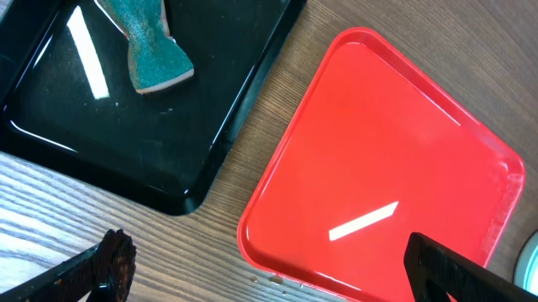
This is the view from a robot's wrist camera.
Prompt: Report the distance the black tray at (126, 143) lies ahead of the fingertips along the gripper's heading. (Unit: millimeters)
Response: 163 millimeters

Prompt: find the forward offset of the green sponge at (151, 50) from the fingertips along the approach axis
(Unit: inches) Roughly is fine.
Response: 7 inches

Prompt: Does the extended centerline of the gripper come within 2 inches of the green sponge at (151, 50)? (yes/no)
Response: No

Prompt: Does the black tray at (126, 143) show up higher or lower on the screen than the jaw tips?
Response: Higher

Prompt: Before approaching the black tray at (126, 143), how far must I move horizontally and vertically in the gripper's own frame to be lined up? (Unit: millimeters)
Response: 135 millimeters to the left, 34 millimeters down

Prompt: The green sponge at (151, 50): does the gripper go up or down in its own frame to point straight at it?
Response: Up

